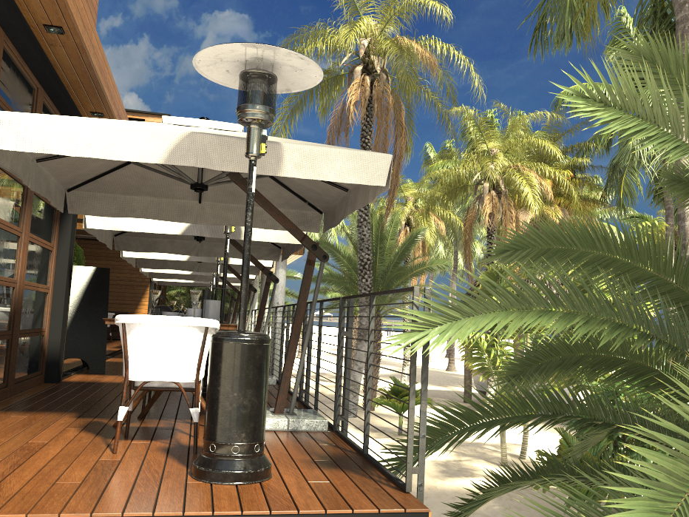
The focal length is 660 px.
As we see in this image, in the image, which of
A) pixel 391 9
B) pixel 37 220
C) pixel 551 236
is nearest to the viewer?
pixel 551 236

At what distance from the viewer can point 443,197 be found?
22092 millimetres

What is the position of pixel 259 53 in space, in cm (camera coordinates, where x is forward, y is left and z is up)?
(341, 44, 106)

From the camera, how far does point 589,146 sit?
88.5 ft

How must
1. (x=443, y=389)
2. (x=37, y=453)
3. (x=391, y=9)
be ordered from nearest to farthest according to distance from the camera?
(x=37, y=453) → (x=391, y=9) → (x=443, y=389)

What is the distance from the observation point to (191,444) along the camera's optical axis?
4.08m

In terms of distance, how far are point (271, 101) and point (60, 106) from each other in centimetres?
401

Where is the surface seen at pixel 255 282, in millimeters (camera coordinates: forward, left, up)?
(32309, 4380, -1161)

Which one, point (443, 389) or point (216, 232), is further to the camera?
point (443, 389)

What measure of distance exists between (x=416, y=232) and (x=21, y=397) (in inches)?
620

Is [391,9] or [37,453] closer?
[37,453]

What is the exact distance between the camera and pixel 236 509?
2.74 m

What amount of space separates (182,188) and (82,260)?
10.6 m

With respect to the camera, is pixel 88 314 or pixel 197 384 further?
pixel 88 314

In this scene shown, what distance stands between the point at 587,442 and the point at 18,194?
16.9ft

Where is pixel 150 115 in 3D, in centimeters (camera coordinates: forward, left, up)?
(2068, 611, 449)

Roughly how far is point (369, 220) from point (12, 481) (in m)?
16.1

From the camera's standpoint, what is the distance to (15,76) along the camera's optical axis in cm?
537

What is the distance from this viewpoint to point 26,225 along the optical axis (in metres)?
5.97

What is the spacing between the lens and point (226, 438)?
3204 millimetres

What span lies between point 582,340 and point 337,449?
1924 millimetres

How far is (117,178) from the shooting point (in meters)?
5.79

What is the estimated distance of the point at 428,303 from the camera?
10.6 feet
